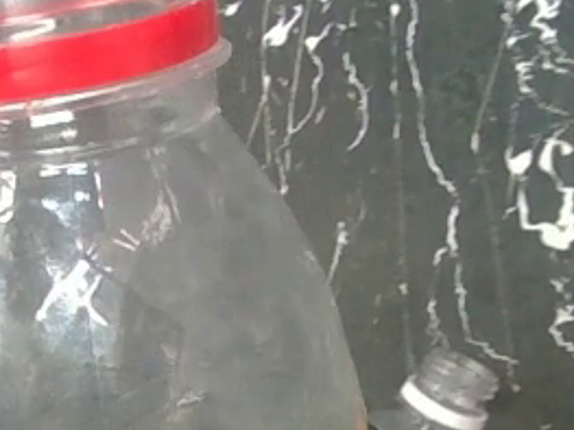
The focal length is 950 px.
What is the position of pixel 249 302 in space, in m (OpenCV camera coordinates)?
(-0.004, 0.009, 0.100)

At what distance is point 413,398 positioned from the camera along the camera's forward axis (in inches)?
13.28

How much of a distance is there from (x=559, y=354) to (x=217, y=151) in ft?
0.913

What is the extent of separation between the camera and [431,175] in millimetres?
386

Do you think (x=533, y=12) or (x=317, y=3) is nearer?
(x=533, y=12)

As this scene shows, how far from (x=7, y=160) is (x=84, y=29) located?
0.016 meters

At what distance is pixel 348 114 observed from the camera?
408mm

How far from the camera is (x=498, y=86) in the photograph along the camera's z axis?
1.227 feet

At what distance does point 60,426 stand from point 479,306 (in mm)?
294

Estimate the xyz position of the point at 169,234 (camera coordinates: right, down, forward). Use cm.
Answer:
(-1.2, 0.2, 9.7)

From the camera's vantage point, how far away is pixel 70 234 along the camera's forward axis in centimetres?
9.5

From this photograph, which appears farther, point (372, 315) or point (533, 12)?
point (372, 315)

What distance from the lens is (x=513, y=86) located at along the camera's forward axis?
370 millimetres

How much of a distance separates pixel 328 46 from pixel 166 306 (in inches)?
13.02

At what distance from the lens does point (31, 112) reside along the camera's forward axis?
94 millimetres

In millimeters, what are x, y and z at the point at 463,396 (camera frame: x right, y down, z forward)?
(61, 64, 334)

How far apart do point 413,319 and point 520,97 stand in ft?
0.308

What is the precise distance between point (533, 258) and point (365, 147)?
0.276ft

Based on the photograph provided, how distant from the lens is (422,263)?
0.386m

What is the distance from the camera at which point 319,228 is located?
413 millimetres
